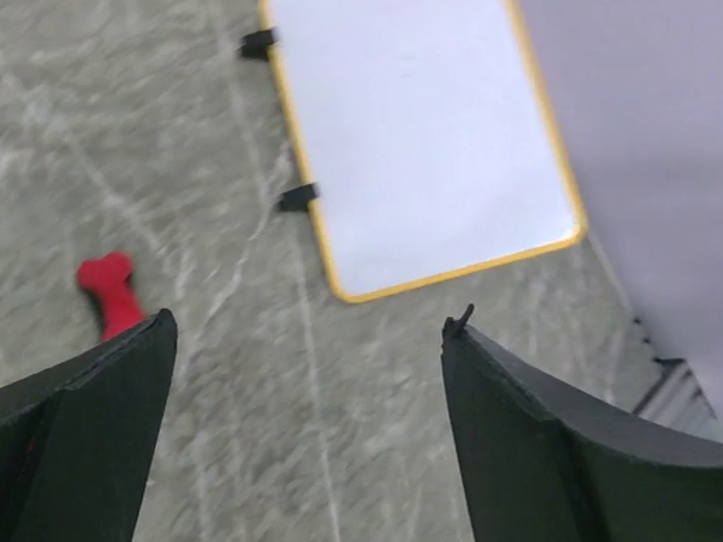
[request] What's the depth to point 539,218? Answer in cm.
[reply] 45.4
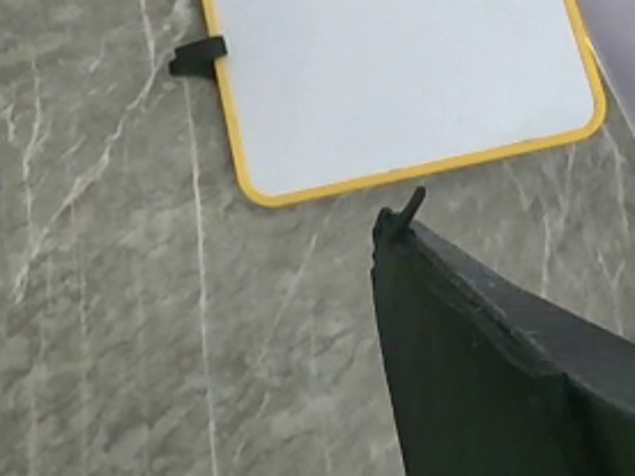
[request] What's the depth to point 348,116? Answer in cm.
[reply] 53.4
